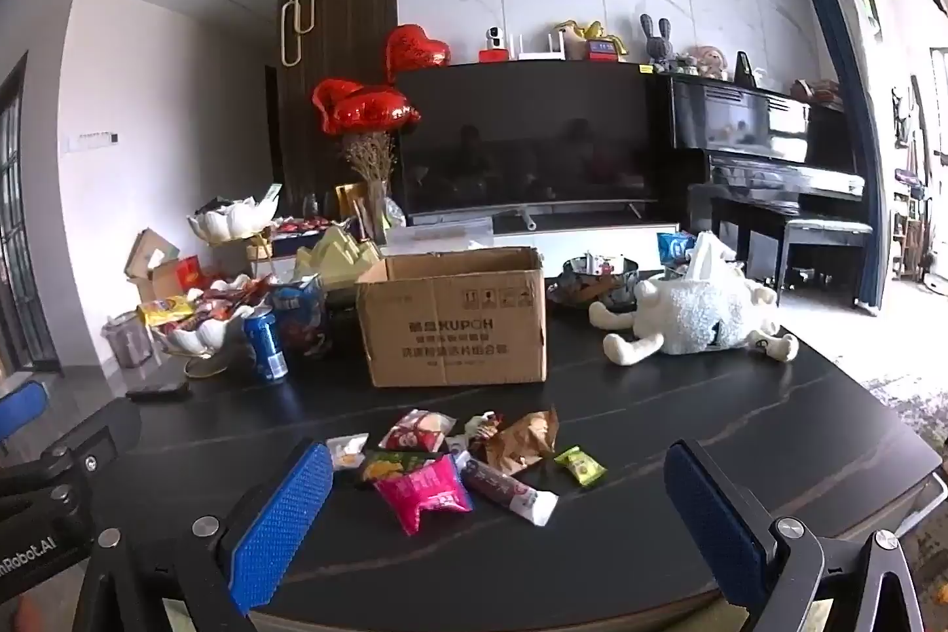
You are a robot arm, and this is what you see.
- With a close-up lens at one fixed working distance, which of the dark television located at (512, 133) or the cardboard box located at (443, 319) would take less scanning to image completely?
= the cardboard box
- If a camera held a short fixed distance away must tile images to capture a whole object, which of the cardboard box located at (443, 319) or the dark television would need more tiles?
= the dark television
